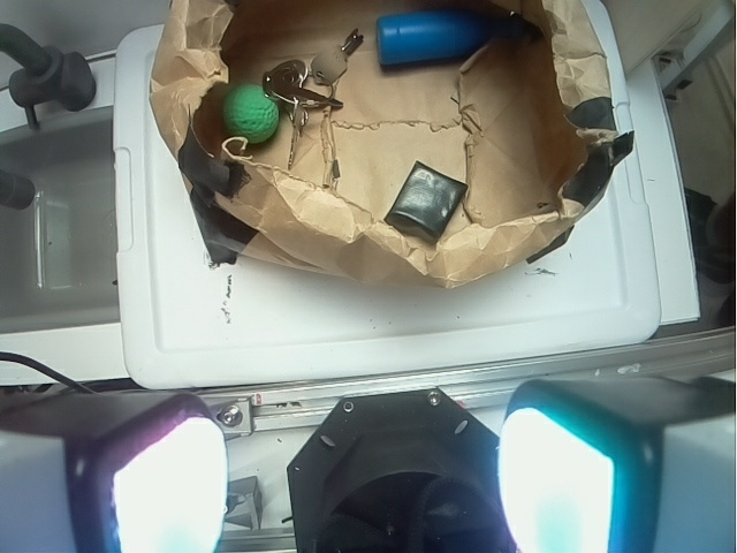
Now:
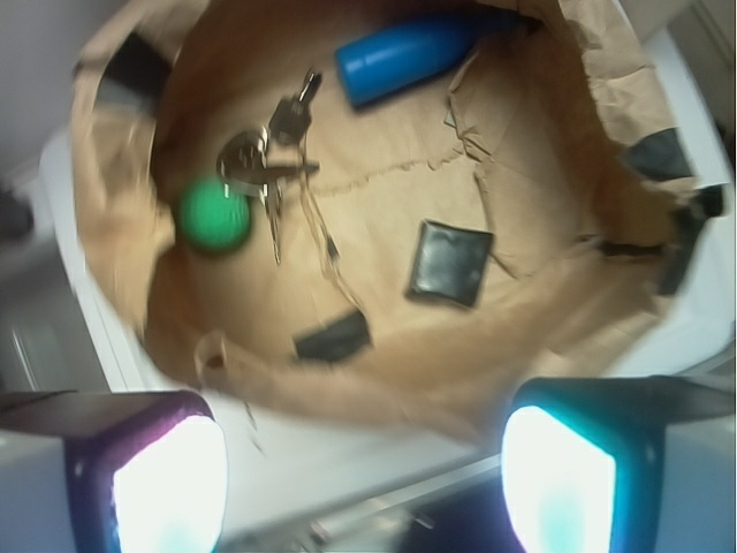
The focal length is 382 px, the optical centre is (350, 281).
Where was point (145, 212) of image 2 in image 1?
[208, 67]
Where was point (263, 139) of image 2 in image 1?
[304, 71]
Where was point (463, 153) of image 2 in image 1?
[460, 124]
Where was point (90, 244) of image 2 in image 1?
[160, 79]
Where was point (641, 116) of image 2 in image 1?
[586, 87]
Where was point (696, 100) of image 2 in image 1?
[664, 134]
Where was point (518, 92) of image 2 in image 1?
[515, 89]
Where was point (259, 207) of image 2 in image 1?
[287, 121]
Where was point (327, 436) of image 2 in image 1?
[290, 324]
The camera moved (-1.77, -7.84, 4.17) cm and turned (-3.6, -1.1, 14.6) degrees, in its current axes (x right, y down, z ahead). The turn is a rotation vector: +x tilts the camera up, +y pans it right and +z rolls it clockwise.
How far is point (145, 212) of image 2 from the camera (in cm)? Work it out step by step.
Same point in image 1: (208, 67)
Lens distortion: too large to triangulate
Depth by eye ~ 15.0 cm
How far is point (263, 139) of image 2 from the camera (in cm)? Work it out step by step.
Same point in image 1: (304, 71)
Lens distortion: small
Corrected for the turn = (304, 71) rotated by (3.6, 1.1, -14.6) degrees = (254, 58)
Parallax in y = 58 - 139 = -81 px
Pixels from centre = 58 - 281 = -223 px
Depth = (focal length * move down - pixels from centre * move ahead) / parallax = (382 * (-7.84) - (-223) * 4.17) / (-81) = (-2994.88 - (-929.91)) / (-81) = -2064.97 / (-81) = 25.5 cm
